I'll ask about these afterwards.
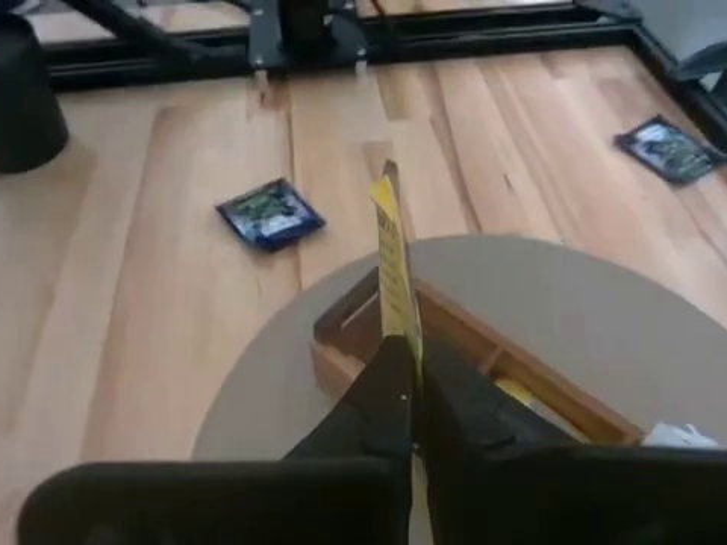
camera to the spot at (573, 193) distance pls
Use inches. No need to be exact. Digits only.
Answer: 16
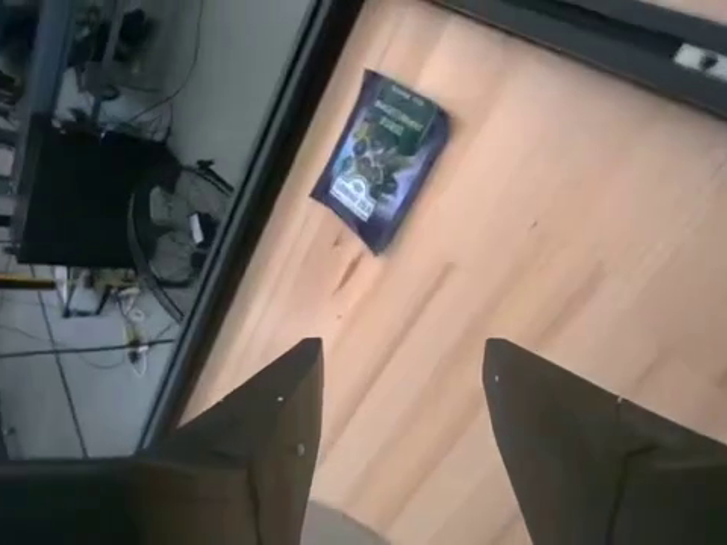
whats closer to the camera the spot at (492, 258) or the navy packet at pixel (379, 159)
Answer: spot at (492, 258)
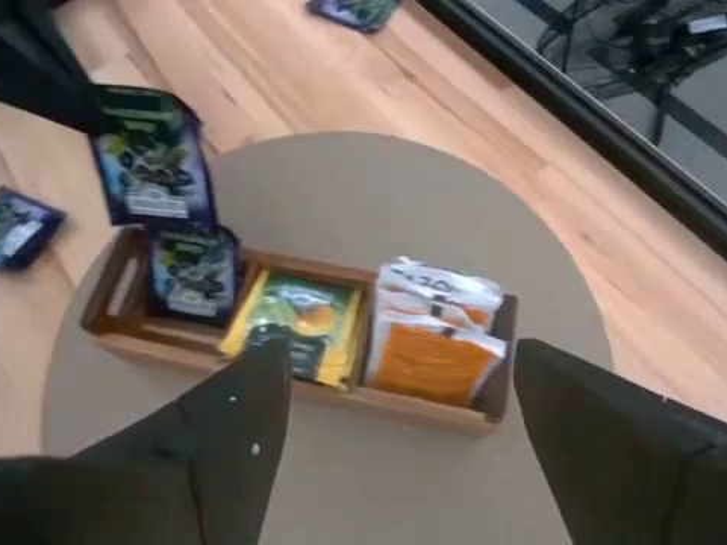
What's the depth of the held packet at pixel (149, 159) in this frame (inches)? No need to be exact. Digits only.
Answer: 10
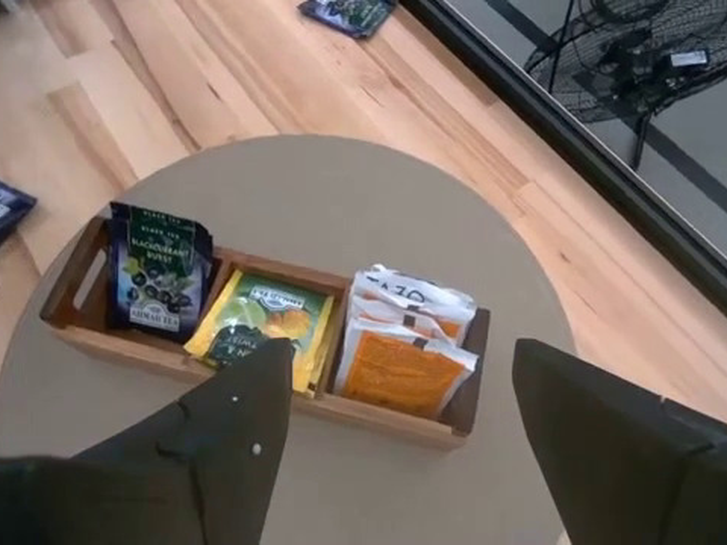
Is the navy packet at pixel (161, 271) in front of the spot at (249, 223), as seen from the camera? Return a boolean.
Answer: True
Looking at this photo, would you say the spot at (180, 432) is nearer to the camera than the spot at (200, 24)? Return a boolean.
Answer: True
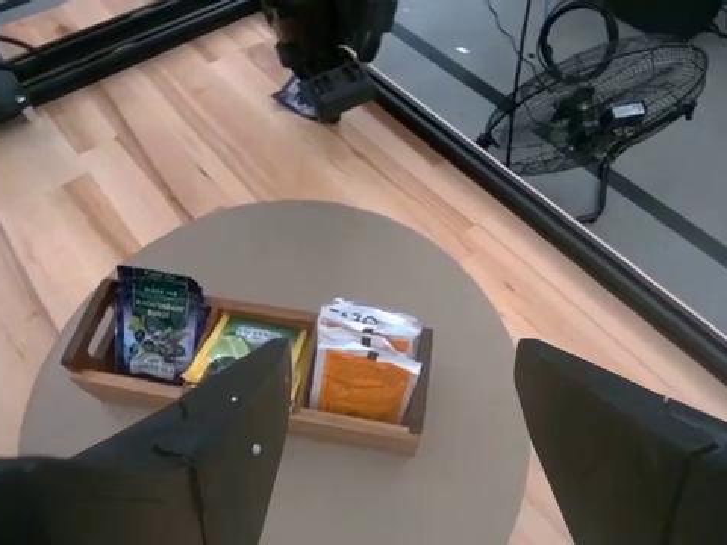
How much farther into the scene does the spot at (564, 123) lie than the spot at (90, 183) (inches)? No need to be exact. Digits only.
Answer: 32
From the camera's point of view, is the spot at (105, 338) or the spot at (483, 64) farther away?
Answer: spot at (483, 64)
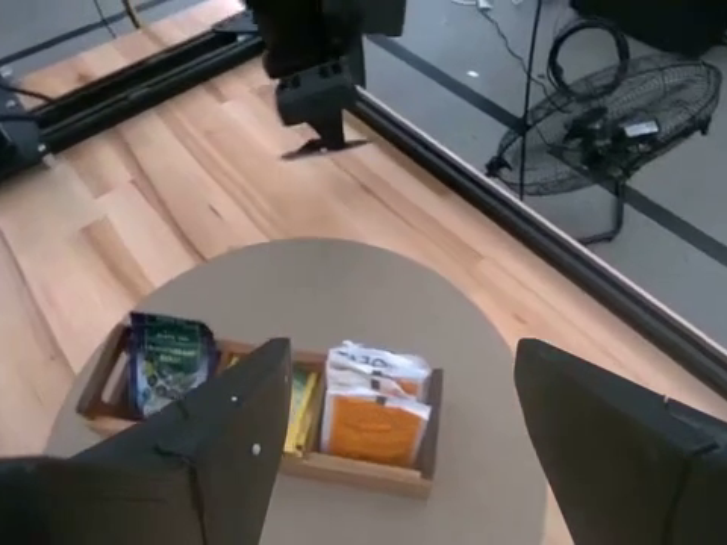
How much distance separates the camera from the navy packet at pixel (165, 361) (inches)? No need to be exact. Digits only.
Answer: 14
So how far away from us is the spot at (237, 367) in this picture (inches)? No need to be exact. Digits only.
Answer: 3
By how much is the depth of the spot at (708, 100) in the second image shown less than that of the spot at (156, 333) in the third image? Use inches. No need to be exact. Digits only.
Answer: 7
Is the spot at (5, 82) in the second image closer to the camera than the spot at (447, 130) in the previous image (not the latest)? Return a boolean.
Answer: False
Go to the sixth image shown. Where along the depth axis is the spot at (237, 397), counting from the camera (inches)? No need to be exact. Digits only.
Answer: 3
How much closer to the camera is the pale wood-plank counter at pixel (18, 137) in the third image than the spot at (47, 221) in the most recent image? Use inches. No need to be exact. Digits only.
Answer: 4
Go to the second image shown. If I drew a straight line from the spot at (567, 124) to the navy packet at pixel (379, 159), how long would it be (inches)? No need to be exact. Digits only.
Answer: 4
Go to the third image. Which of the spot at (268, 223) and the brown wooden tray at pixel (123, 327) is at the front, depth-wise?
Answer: brown wooden tray at pixel (123, 327)
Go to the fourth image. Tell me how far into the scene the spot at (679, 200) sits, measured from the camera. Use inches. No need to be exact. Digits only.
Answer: 56
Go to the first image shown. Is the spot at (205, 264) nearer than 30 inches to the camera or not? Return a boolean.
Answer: True
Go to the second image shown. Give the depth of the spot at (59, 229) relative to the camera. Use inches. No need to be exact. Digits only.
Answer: 79
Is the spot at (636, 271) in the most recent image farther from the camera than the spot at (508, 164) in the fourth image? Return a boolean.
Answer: True
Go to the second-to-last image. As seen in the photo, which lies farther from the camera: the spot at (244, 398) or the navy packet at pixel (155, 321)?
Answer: navy packet at pixel (155, 321)
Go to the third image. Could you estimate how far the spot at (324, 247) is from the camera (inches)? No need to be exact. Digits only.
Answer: 14
